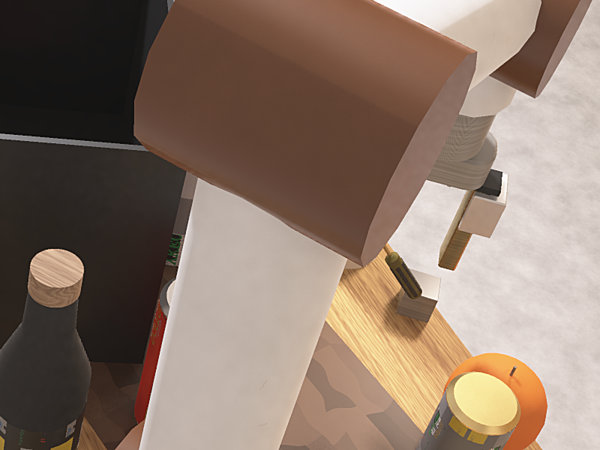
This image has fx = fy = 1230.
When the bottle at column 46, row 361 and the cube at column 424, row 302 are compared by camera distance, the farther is the cube.
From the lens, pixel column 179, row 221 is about thirty-nine inches away.
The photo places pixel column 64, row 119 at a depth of forty-five inches.
